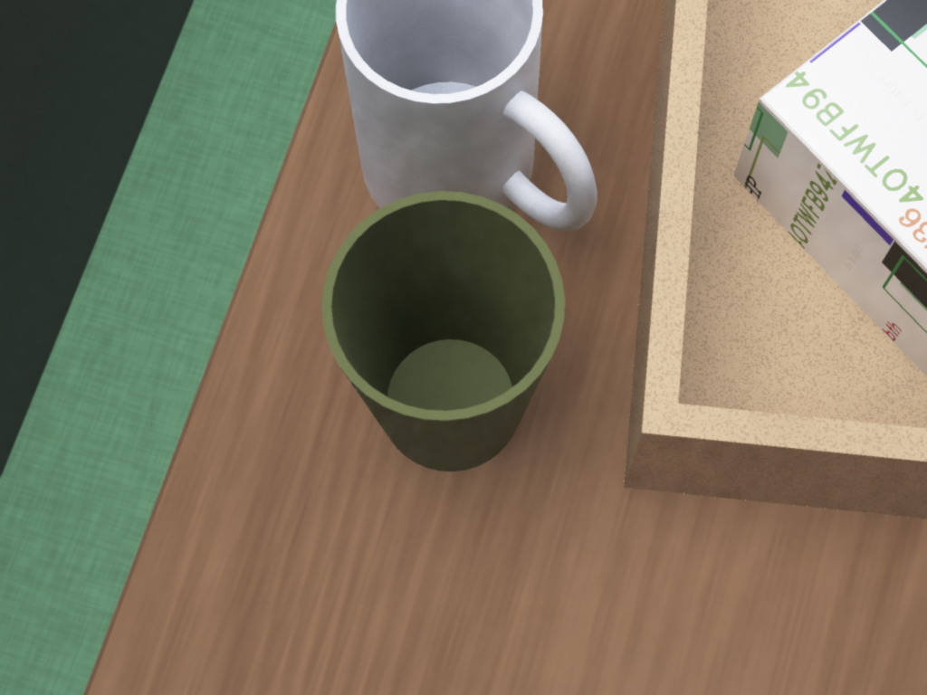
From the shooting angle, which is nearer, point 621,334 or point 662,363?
point 662,363

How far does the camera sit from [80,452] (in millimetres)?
1354

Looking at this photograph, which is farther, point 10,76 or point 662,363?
point 10,76

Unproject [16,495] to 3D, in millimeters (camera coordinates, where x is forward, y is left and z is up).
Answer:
(1343, 352, -116)

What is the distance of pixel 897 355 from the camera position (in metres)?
0.622

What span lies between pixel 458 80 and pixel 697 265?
11.6cm

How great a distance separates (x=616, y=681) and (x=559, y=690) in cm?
2.0

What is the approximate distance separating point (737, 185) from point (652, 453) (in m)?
0.132

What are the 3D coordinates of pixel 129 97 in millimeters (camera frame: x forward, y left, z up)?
(1389, 271, 204)

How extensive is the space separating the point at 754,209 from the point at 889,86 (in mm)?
78

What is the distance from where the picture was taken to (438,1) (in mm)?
598

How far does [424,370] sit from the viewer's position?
0.622 meters

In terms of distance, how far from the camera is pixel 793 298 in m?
0.629

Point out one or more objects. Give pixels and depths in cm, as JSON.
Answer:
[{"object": "cup", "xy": [444, 323], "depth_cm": 61.2}]

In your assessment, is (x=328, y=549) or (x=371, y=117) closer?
(x=371, y=117)

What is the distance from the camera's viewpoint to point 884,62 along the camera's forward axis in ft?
1.919

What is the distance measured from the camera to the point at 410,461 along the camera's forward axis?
615 millimetres

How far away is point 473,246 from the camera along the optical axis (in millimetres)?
555
